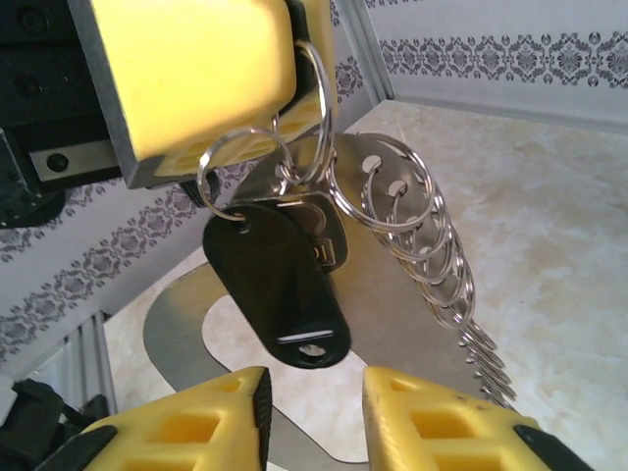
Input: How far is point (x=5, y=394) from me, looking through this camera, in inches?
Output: From the viewpoint of this photo, point (x=5, y=394) is 14.8 in away.
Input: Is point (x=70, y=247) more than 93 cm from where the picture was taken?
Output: no
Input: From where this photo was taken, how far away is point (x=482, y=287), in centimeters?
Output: From the lens, point (x=482, y=287) is about 40.9 cm away.
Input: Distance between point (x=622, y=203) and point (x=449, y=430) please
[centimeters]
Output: The distance of point (x=622, y=203) from point (x=449, y=430) is about 45.4 cm.
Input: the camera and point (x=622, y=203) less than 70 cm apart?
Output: yes
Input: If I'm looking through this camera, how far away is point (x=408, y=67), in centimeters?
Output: The z-distance from the camera to point (x=408, y=67) is 74.9 cm.
